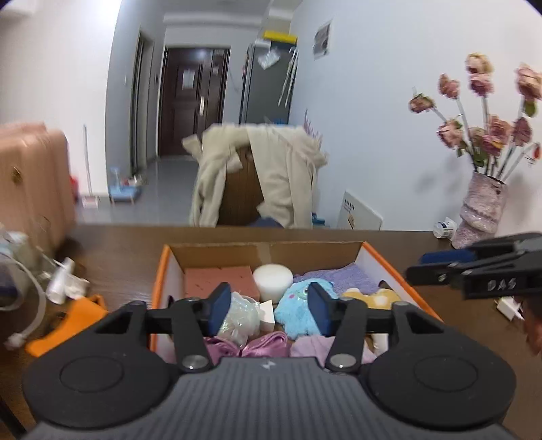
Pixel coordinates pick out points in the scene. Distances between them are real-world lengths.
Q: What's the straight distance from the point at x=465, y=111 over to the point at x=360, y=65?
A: Around 34.9 inches
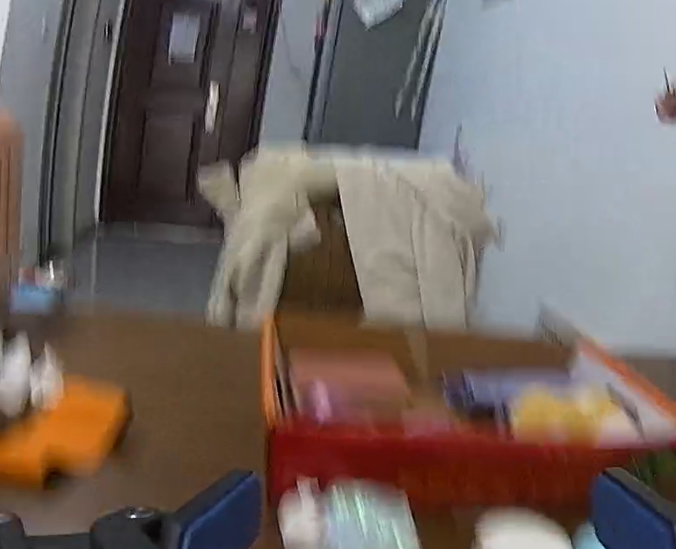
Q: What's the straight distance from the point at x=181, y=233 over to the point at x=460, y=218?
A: Around 149.0 inches
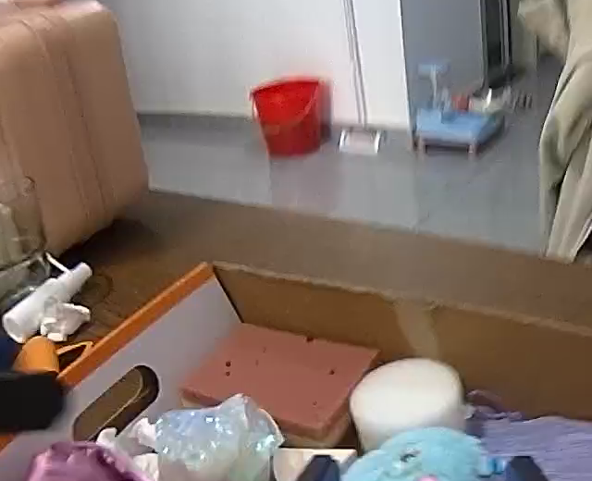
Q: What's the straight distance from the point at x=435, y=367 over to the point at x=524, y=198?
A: Around 83.3 inches
